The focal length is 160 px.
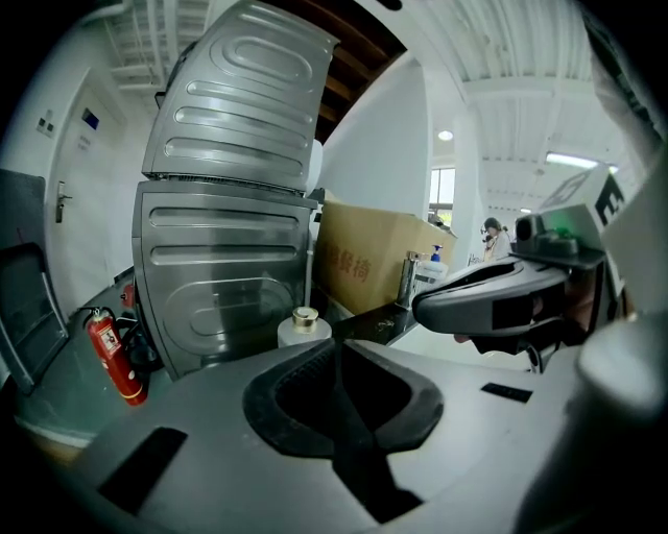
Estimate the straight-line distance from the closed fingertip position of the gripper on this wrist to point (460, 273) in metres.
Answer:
0.107

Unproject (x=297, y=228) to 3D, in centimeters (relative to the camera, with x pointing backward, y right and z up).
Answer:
(-48.7, -12.6, 11.6)

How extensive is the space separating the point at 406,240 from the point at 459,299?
1.404 feet

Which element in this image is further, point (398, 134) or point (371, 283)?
point (398, 134)

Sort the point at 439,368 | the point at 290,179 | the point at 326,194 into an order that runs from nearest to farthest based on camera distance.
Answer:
1. the point at 439,368
2. the point at 290,179
3. the point at 326,194

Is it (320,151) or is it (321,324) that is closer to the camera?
(321,324)

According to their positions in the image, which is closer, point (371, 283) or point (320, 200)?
point (371, 283)

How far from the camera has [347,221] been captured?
2.087 ft

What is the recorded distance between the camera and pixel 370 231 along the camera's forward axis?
1.823ft

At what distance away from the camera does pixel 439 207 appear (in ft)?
18.805

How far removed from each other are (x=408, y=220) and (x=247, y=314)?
582 millimetres

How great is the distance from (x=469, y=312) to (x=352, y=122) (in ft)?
6.269

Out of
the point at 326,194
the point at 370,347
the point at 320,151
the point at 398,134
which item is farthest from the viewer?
the point at 398,134

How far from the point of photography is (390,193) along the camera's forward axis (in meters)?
1.075

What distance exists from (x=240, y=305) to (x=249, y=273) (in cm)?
10.0

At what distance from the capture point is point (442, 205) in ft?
18.545

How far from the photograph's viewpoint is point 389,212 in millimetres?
498

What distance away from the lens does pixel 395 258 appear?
0.503m

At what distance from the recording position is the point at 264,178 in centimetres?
38.0

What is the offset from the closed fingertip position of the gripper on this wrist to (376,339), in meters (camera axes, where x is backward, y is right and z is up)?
(-0.177, 0.068, -0.093)

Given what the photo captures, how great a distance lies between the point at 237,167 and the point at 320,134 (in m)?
1.633

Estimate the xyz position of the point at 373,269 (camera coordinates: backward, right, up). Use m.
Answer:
(-0.554, 0.128, -0.016)

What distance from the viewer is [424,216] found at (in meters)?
0.941

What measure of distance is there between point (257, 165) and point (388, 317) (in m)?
0.532

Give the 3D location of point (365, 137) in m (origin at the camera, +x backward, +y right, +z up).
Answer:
(-1.184, 0.257, 1.161)

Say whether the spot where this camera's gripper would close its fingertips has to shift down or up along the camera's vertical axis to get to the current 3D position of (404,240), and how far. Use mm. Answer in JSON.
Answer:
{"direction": "up", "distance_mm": 133}

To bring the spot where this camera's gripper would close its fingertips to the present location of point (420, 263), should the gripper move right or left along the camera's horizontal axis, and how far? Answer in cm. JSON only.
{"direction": "right", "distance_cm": 22.2}
